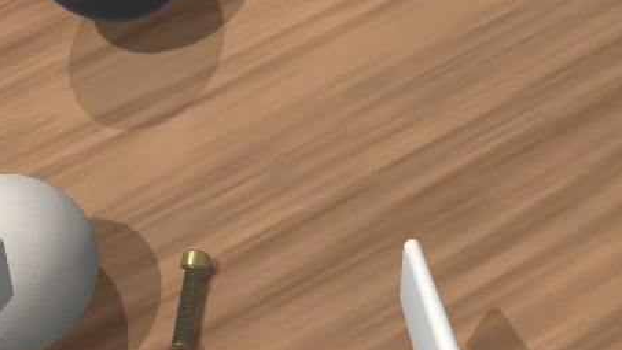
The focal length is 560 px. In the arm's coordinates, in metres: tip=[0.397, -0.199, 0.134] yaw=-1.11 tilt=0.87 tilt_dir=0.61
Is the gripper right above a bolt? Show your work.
Bolt: at (188, 295)
Going straight down, the gripper lands at: (258, 315)
Error right in the image ≈ -0.021 m
Error up in the image ≈ 0.005 m
Image right, in the arm's axes = (cos(yaw), sin(yaw)) = (cos(-1.11), sin(-1.11)) = (0.445, -0.896)
Image up, in the arm's axes = (-sin(yaw), cos(yaw)) = (0.896, 0.445)
Move = error right * image right + error up * image up = -0.021 * (0.445, -0.896) + 0.005 * (0.896, 0.445) = (-0.005, 0.021) m
Target = tip + move = (0.397, -0.199) + (-0.005, 0.021) = (0.392, -0.178) m
Distance to move = sqrt((-0.005)^2 + 0.021^2) = 0.022 m
Lined up (within 0.02 m)? 0.022 >= 0.02, so no
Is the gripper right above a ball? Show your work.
Ball: at (33, 250)
Going straight down, the gripper lands at: (258, 315)
Error right in the image ≈ -0.051 m
Error up in the image ≈ 0.009 m
Image right, in the arm's axes = (cos(yaw), sin(yaw)) = (cos(-1.11), sin(-1.11)) = (0.445, -0.896)
Image up, in the arm's axes = (-sin(yaw), cos(yaw)) = (0.896, 0.445)
Move = error right * image right + error up * image up = -0.051 * (0.445, -0.896) + 0.009 * (0.896, 0.445) = (-0.015, 0.050) m
Target = tip + move = (0.397, -0.199) + (-0.015, 0.050) = (0.382, -0.149) m
Distance to move = sqrt((-0.015)^2 + 0.050^2) = 0.052 m
Lined up (within 0.02 m)? 0.052 >= 0.02, so no
